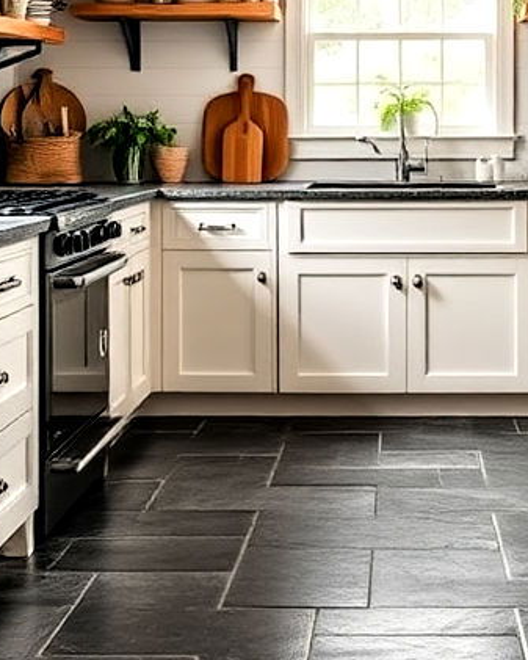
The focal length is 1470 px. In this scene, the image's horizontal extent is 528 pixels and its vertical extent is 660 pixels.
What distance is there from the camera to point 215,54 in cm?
625

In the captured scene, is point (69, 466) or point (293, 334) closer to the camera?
point (69, 466)

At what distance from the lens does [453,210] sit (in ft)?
18.3

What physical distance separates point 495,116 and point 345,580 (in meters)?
3.01

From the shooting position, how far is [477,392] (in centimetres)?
566

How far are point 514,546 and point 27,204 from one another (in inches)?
66.2

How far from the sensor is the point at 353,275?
564 cm

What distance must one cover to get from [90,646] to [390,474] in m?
1.77

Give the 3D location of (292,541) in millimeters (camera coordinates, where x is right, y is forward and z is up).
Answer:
(80, 4081, -574)

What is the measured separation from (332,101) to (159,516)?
2.53 meters

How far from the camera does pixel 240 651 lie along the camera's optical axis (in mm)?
3232

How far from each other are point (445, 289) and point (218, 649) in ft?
8.63

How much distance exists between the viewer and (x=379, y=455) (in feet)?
16.8

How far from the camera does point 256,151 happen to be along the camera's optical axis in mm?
6145

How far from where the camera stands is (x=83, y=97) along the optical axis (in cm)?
628

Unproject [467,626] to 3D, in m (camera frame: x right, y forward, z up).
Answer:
(0.46, 3.35, -0.66)

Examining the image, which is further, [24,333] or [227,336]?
[227,336]

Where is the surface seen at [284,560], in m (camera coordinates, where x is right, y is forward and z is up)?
(0.06, 3.90, -0.60)

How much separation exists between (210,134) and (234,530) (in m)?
2.48

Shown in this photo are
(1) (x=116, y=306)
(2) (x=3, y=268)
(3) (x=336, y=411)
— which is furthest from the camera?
(3) (x=336, y=411)

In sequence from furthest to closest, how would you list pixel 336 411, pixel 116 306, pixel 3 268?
pixel 336 411 → pixel 116 306 → pixel 3 268

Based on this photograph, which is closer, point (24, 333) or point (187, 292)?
point (24, 333)

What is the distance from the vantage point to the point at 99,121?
628cm
